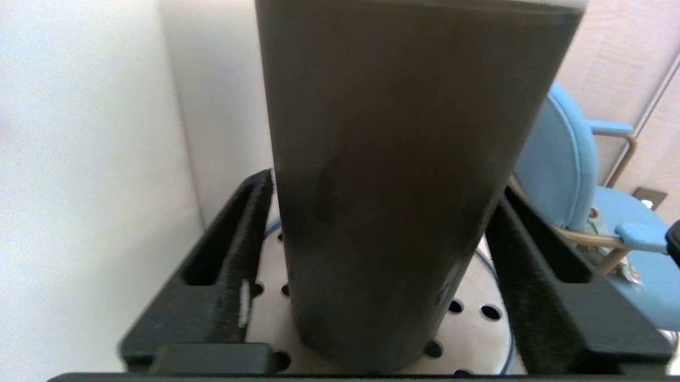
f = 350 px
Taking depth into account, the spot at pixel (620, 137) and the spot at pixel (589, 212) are 66.0 centimeters apart.
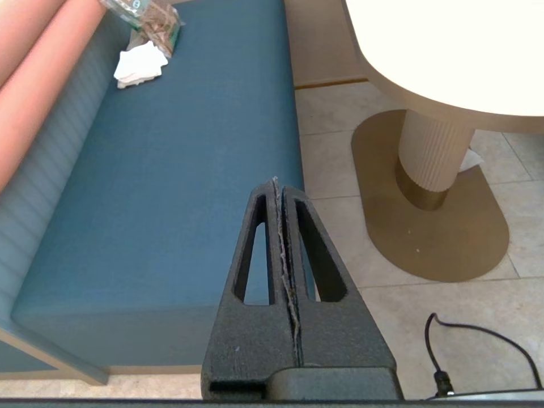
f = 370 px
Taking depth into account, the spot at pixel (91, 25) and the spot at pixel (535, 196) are 134.3 centimeters apart.
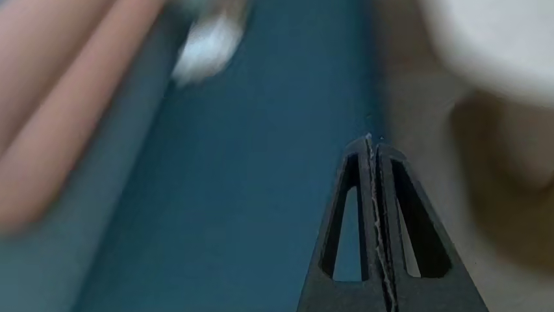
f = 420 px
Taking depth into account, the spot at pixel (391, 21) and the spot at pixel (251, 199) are 107.6 centimeters apart.
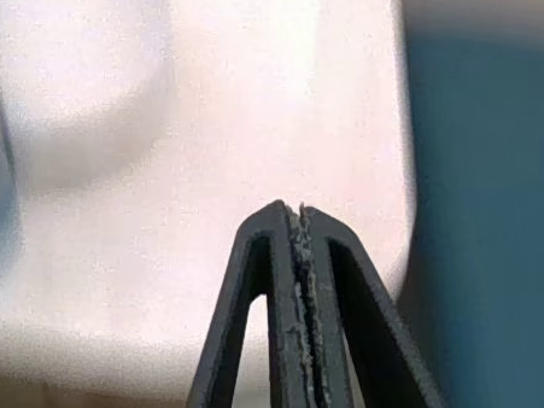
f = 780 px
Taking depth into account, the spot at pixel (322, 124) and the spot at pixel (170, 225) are 14.7 centimeters apart.
